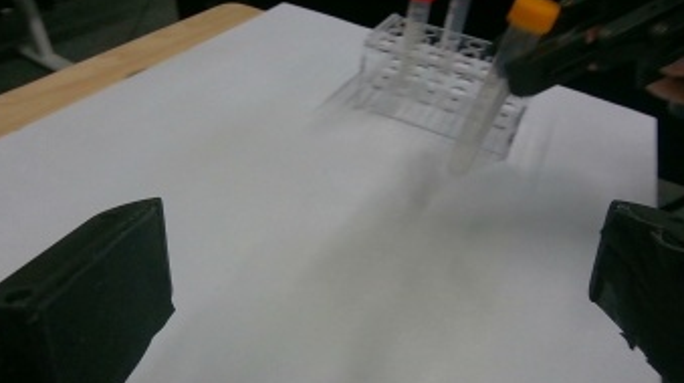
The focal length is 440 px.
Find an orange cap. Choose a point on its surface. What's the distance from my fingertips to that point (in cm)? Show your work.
Where the fingertips would meet: pixel (376, 229), depth: about 11.4 cm
Orange cap: pixel (533, 13), depth: about 20.9 cm
Ahead = object depth - fingertip depth = 20.9 - 11.4 = 9.5 cm
Right of the fingertips: about 8.4 cm
Down from the fingertips: about -9.8 cm
Straight-line distance = sqrt(ahead^2 + right^2 + down^2) = sqrt(9.5^2 + 8.4^2 + (-9.8)^2) = 16.0 cm
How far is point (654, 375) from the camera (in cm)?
25.8
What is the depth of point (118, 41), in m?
1.82
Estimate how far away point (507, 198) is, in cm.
36.3
